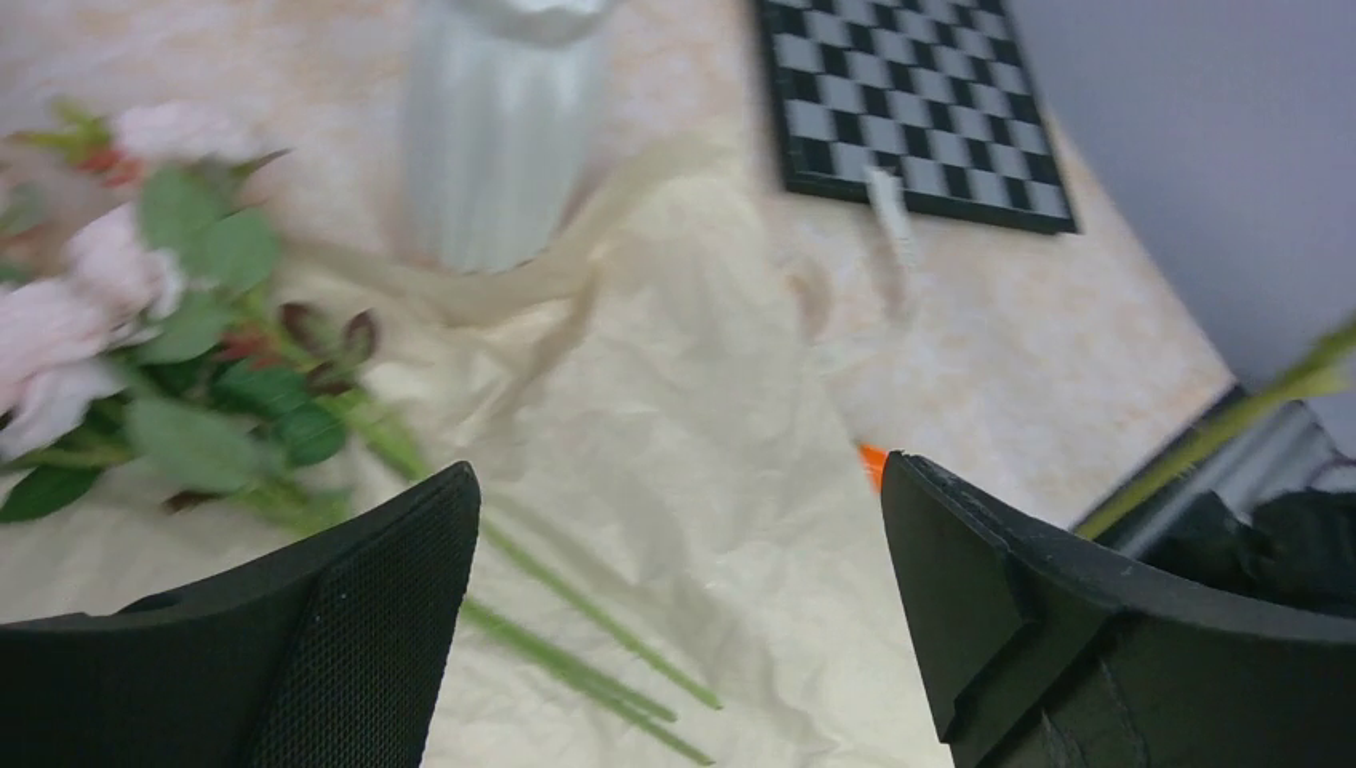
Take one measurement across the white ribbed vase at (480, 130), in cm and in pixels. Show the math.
Real size ≈ 7.6 cm
Edge pixels: (405, 123), (588, 140)
Size in pixels = √((588 − 405)² + (140 − 123)²) = 184 px
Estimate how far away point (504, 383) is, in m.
0.411
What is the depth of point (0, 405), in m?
0.273
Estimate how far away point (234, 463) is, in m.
0.310
